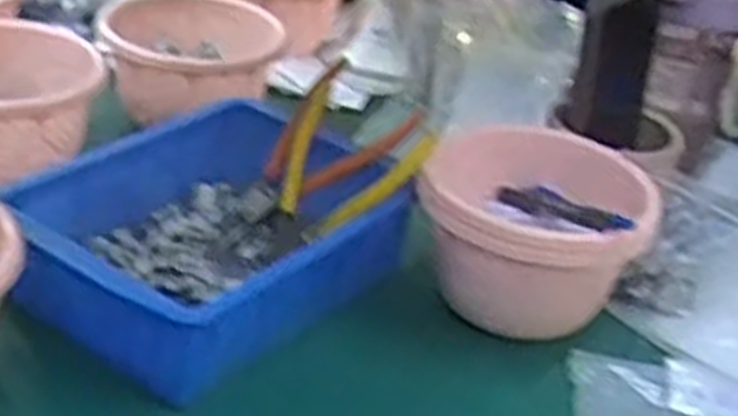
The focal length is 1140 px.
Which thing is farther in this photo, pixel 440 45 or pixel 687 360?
pixel 440 45

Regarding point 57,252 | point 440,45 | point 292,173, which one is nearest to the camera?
point 57,252

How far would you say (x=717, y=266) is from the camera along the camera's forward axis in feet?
2.730

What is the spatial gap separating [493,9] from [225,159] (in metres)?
0.346

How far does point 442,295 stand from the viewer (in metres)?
0.791

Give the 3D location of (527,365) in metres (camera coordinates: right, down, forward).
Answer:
(0.104, 0.103, 0.752)

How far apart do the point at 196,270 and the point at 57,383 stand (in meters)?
0.139

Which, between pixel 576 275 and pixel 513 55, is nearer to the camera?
pixel 576 275

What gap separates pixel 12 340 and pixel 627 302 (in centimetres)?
42.5

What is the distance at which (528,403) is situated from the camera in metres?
0.720

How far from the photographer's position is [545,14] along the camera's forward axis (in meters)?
1.062

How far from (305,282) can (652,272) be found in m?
0.258

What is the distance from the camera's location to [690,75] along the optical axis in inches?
37.28

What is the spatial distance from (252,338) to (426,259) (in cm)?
16.4

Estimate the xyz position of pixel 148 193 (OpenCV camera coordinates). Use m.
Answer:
(-0.160, -0.011, 0.820)

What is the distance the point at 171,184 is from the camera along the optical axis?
83.3 centimetres

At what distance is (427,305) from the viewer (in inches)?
31.02

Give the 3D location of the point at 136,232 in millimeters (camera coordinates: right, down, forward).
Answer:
(-162, 17, 787)

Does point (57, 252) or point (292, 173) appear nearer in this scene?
point (57, 252)

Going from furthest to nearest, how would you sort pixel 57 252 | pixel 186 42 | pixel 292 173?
pixel 186 42
pixel 292 173
pixel 57 252

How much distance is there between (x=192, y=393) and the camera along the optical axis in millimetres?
648

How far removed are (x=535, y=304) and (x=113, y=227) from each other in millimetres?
292

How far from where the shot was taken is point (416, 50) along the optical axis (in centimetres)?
109.4
